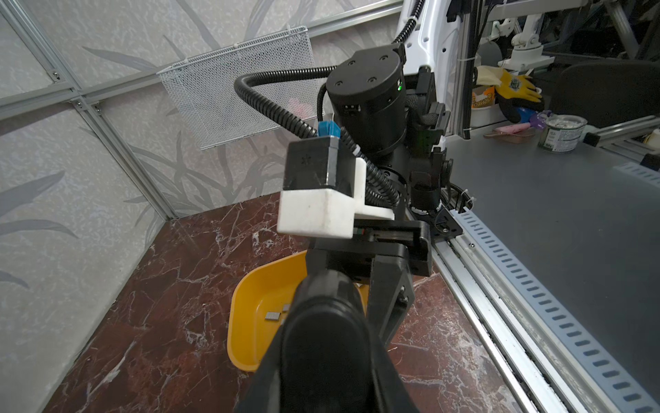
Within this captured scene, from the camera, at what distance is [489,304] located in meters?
0.37

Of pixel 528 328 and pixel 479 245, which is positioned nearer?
pixel 528 328

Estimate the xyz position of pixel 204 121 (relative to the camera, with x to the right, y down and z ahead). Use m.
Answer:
(-0.318, -0.200, 0.593)

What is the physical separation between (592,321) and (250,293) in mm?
516

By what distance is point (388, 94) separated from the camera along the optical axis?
6.66 inches

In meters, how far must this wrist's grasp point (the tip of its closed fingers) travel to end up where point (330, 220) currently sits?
0.05

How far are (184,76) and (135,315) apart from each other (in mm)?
523

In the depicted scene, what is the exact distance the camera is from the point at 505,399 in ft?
0.92

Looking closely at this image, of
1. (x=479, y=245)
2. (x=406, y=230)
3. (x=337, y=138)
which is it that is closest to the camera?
(x=337, y=138)

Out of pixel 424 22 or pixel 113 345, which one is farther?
pixel 113 345

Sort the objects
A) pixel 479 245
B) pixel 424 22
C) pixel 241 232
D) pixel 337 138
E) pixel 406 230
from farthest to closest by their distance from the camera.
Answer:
pixel 241 232, pixel 479 245, pixel 424 22, pixel 406 230, pixel 337 138

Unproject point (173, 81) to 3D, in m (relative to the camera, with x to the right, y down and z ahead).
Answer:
(-0.374, -0.277, 0.556)

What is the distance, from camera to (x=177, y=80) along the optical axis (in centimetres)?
56.5

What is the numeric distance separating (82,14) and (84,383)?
28.13 inches

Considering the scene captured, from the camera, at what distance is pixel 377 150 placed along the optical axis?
196 mm

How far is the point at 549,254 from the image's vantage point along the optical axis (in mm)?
399

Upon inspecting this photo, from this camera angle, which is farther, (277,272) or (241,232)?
(241,232)

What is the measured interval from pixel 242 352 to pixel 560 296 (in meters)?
0.48

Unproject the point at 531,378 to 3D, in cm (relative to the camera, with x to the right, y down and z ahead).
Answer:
(25.2, 20.1, 28.7)

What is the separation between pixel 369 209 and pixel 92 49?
80.5cm

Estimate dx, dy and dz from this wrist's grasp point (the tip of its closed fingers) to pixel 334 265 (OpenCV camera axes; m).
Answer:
(0.005, -0.006, 0.090)

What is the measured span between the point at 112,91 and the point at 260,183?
1.423 ft

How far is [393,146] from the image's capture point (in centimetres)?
19.8

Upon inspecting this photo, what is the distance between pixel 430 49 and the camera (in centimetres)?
26.5

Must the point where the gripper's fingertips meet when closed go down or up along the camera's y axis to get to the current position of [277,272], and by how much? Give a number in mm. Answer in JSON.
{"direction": "down", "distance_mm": 68}

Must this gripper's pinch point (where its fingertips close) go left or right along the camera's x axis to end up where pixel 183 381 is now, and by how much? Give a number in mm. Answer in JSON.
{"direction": "left", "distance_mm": 234}

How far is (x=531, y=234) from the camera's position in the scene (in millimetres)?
437
